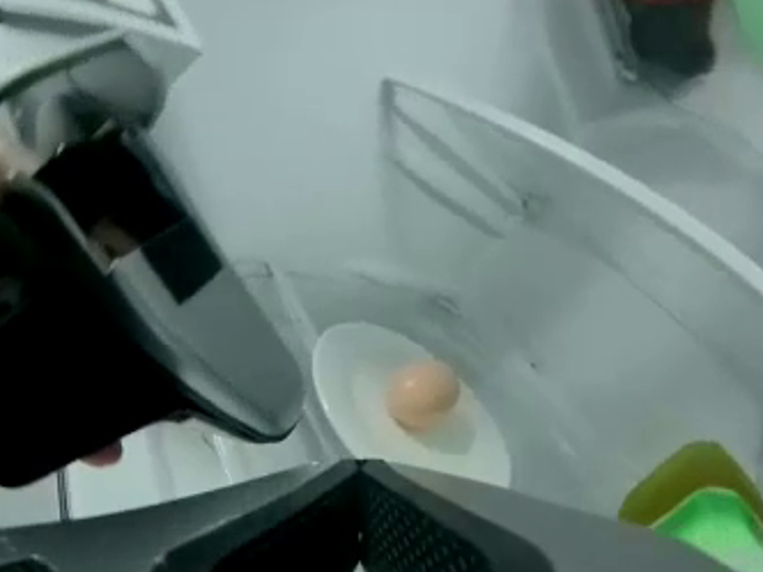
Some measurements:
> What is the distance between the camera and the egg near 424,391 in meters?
That's 0.196 meters.
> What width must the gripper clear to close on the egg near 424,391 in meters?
It's about 0.045 meters across.
